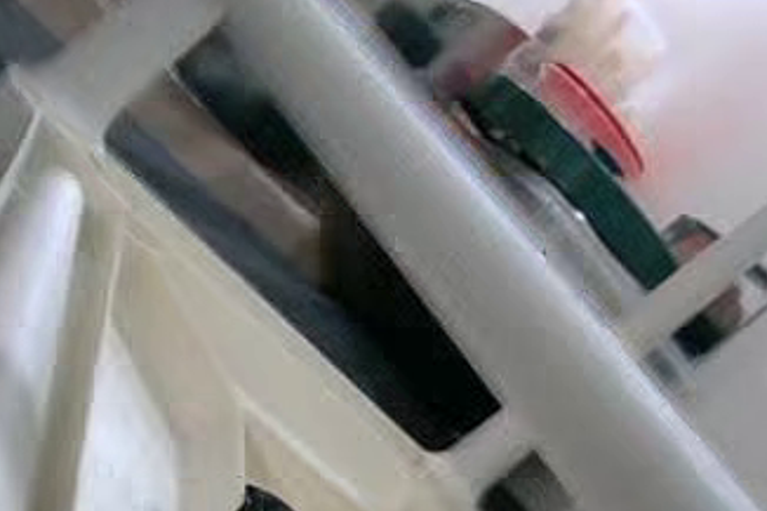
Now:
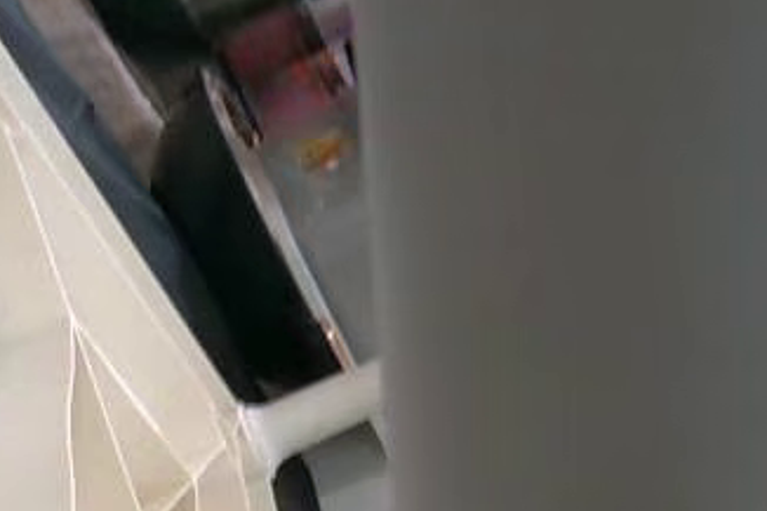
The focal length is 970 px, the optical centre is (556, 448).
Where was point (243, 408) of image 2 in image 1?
[431, 455]
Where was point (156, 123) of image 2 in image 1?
[315, 227]
